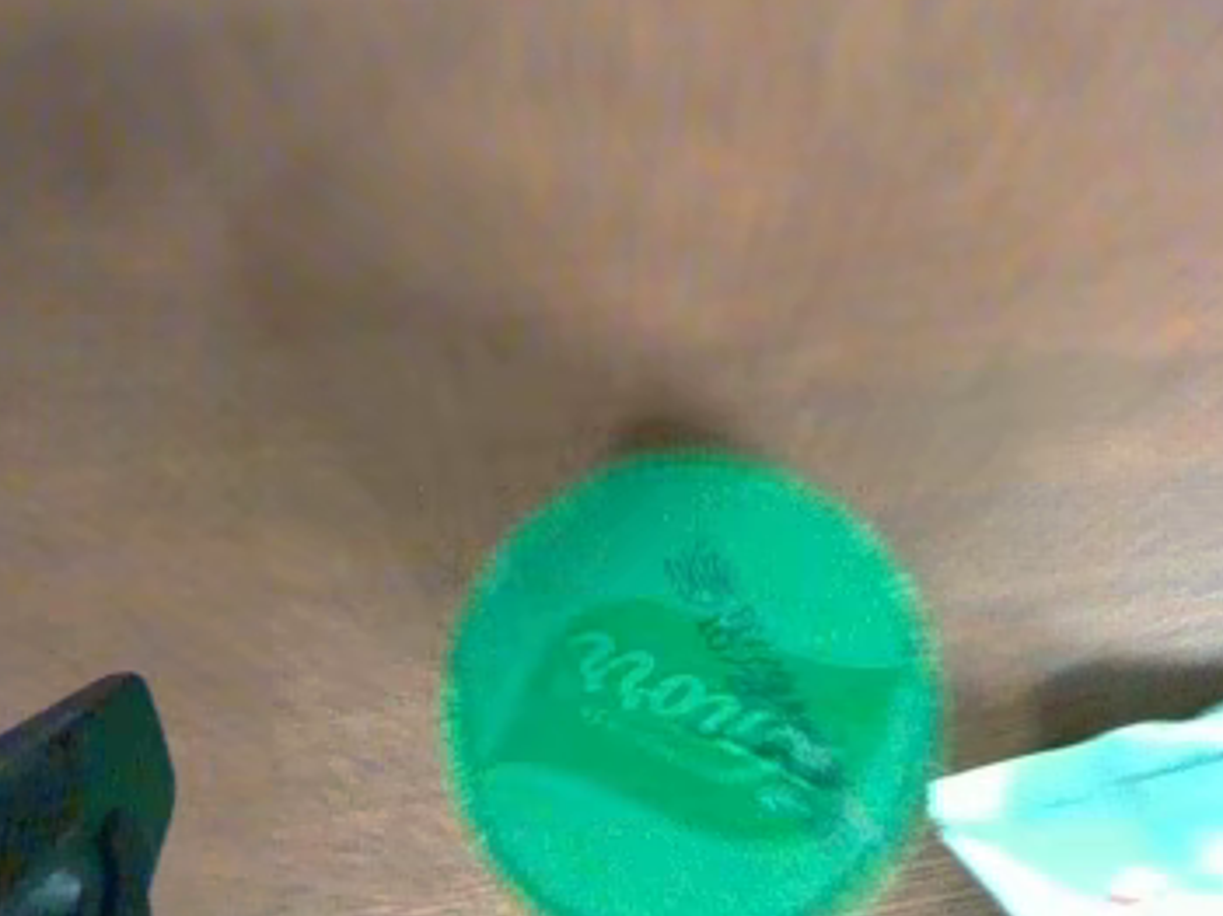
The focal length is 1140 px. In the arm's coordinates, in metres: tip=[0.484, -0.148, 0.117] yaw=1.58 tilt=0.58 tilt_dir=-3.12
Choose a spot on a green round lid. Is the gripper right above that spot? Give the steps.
Green round lid: at (693, 666)
Going straight down, the gripper lands at: (715, 660)
Gap right in the image ≈ -0.003 m
Gap up in the image ≈ -0.001 m
Image right, in the arm's axes = (cos(yaw), sin(yaw)) = (cos(1.58), sin(1.58)) = (-0.009, 1.000)
Image up, in the arm's axes = (-sin(yaw), cos(yaw)) = (-1.000, -0.009)
Move = gap right * image right + gap up * image up = -0.003 * (-0.009, 1.000) + (-0.001) * (-1.000, -0.009) = (0.001, -0.003) m
New position = tip + move = (0.484, -0.148) + (0.001, -0.003) = (0.485, -0.151) m
Length of the move = sqrt(0.001^2 + (-0.003)^2) = 0.003 m
Lined up (within 0.02 m)? 0.003 < 0.02, so yes
